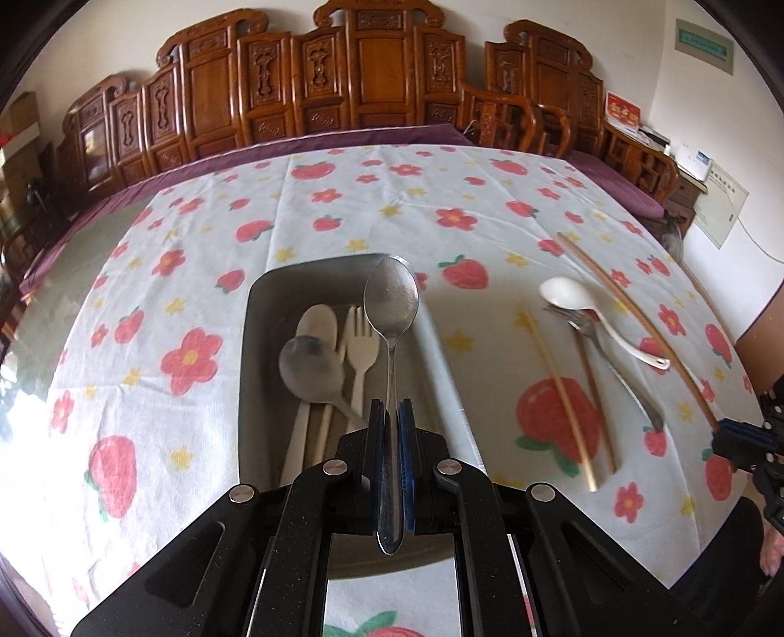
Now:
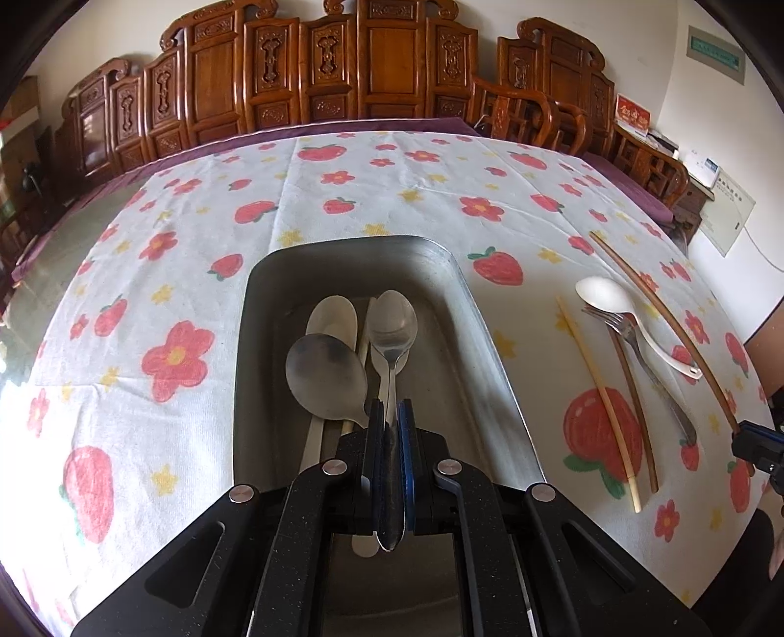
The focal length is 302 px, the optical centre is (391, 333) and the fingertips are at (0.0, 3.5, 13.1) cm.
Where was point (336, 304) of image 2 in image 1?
[320, 311]
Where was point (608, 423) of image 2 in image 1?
[562, 409]
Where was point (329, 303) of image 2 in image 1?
[314, 310]
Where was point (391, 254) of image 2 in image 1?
[367, 270]
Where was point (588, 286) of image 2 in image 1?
[551, 286]
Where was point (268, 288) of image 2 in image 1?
[265, 301]
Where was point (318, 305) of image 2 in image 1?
[306, 312]
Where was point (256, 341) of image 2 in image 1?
[256, 344]
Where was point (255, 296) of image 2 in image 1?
[255, 307]
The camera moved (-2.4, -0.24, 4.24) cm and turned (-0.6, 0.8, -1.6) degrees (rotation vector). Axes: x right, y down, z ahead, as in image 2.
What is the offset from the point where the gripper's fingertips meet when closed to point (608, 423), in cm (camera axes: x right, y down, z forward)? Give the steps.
Same point in image 1: (562, 409)
Lens distortion: too large to triangulate
Depth by eye ≈ 16.9 cm
Right of the camera ≈ 15.6 cm
Down from the camera ≈ 6.4 cm
Offset = (right, down, depth) − fingertips = (15.6, 6.4, 16.9) − (0.0, 3.5, 13.1) = (15.6, 2.9, 3.8) cm
Would closing now pinch that exact spot? no
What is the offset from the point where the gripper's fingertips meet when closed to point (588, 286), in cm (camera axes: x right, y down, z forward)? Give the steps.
Same point in image 1: (551, 286)
Lens distortion: too large to triangulate
Depth by eye ≈ 23.5 cm
Right of the camera ≈ 18.3 cm
Down from the camera ≈ -4.4 cm
Offset = (right, down, depth) − fingertips = (18.3, -4.4, 23.5) − (0.0, 3.5, 13.1) = (18.3, -7.9, 10.4) cm
Would closing now pinch that exact spot? no
